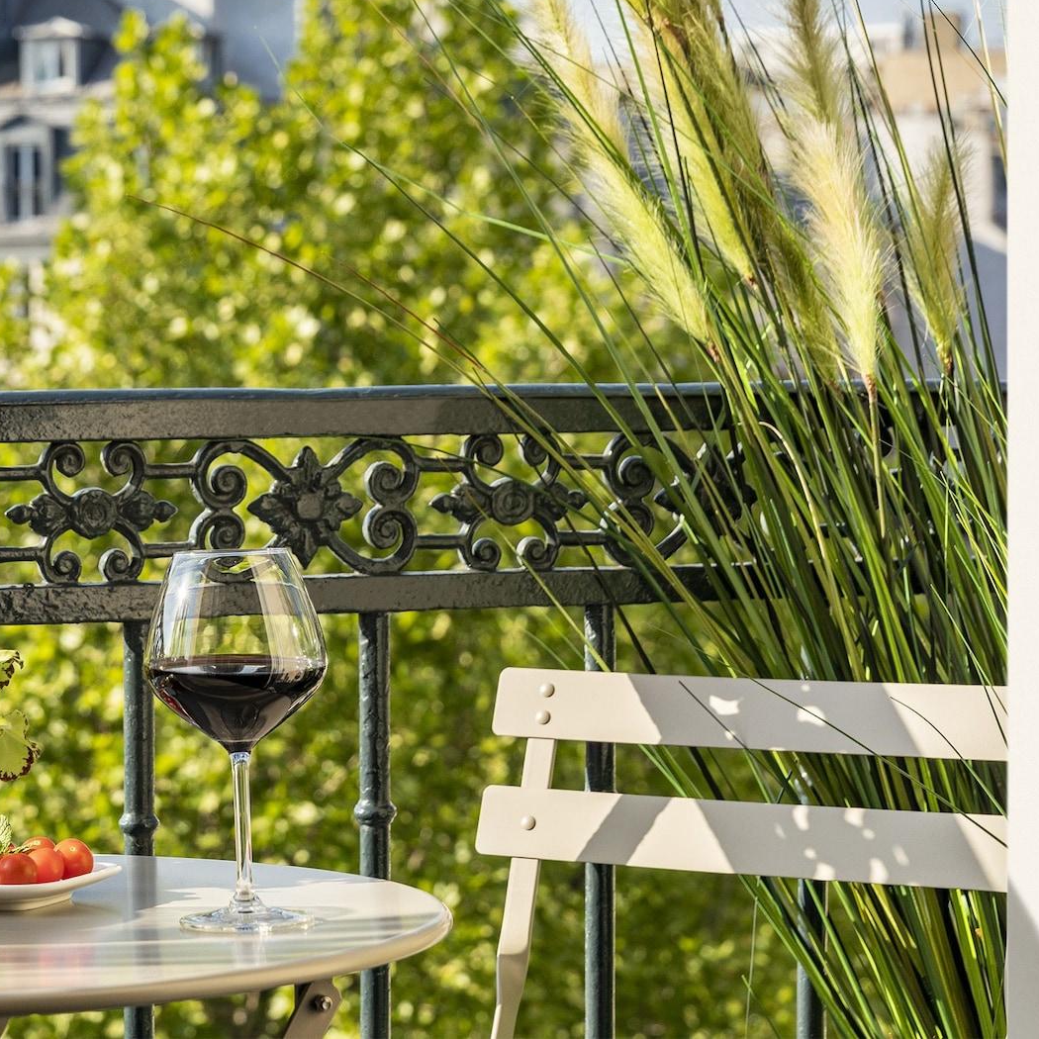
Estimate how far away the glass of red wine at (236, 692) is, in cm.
289.2
